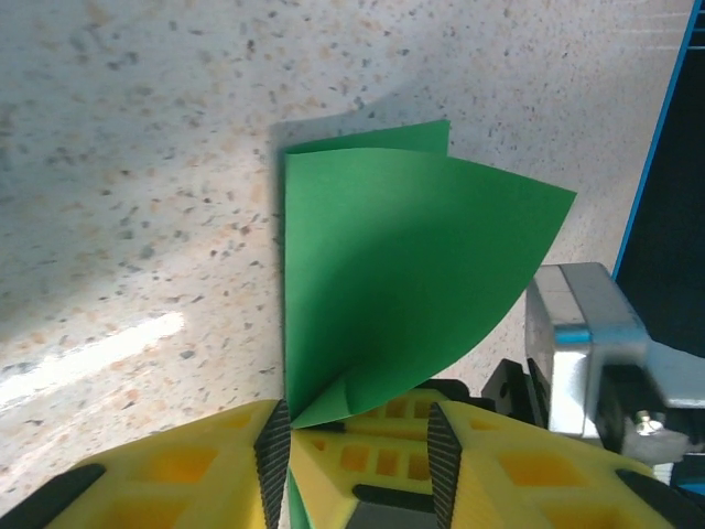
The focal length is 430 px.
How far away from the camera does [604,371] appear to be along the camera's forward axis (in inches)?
4.23

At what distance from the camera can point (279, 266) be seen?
142 millimetres

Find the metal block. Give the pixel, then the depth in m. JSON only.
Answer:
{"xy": [578, 331], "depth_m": 0.110}

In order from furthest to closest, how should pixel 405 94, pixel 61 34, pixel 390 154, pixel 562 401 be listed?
pixel 405 94
pixel 390 154
pixel 562 401
pixel 61 34

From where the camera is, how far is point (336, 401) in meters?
0.163

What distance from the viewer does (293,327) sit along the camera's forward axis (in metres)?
0.152

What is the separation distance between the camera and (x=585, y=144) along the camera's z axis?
0.326 metres

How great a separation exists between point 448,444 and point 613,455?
2.5cm

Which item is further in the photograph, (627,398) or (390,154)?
(390,154)

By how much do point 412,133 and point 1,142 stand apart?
0.129 m

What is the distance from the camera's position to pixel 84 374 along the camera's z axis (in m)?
0.107

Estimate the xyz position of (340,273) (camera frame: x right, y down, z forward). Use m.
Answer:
(-0.004, 0.004, 0.152)

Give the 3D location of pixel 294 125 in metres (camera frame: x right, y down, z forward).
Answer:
(-0.017, -0.042, 0.129)

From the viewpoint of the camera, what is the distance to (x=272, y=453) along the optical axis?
7.9 centimetres

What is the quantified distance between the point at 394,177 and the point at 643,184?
0.578 m

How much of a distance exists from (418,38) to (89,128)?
116 millimetres

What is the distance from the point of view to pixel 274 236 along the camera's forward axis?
13.7 cm

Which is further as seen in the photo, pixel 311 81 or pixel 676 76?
pixel 676 76
